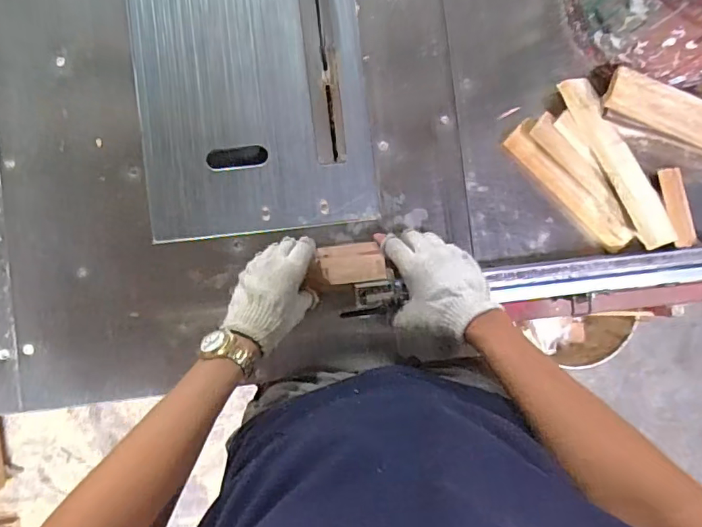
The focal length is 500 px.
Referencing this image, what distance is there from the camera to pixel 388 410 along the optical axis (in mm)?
390

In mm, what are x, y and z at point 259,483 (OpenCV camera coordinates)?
(-66, 158, 354)

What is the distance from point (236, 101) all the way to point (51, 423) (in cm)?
104.8

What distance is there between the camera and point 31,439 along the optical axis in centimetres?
121.9

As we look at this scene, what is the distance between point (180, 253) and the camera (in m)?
0.614

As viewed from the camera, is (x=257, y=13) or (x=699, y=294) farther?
(x=699, y=294)

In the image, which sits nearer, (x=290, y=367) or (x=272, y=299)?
(x=272, y=299)

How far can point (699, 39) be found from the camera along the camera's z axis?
1.691 feet

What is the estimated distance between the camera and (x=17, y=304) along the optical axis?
59.8 cm

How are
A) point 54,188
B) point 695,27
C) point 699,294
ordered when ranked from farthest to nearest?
point 699,294, point 54,188, point 695,27

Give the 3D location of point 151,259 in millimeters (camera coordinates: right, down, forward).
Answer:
(-247, -5, 613)

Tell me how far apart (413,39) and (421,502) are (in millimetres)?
560

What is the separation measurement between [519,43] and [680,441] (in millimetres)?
1156

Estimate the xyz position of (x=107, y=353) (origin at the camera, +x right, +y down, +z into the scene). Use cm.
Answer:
(-29.5, 10.9, 60.0)

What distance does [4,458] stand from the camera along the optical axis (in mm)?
1193

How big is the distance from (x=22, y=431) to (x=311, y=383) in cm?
103.5

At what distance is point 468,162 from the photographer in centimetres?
63.6

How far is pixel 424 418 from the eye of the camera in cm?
36.7

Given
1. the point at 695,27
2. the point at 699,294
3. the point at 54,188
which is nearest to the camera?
the point at 695,27

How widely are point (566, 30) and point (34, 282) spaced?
0.748m

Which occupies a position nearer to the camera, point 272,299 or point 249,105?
point 272,299

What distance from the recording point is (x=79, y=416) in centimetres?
125.9

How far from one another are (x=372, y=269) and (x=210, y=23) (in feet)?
1.220
